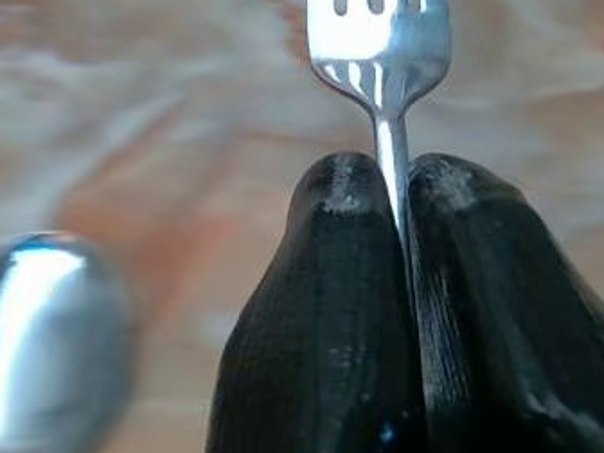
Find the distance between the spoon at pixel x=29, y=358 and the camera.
Around 143mm
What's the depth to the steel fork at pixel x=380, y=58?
Around 118mm
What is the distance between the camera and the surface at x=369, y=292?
Around 67mm
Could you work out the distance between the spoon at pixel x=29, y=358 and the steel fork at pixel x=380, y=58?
Around 90mm
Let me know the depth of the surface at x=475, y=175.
Around 84mm
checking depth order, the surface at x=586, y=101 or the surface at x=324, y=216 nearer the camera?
The surface at x=324, y=216
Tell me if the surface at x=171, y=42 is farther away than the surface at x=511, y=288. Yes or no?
Yes
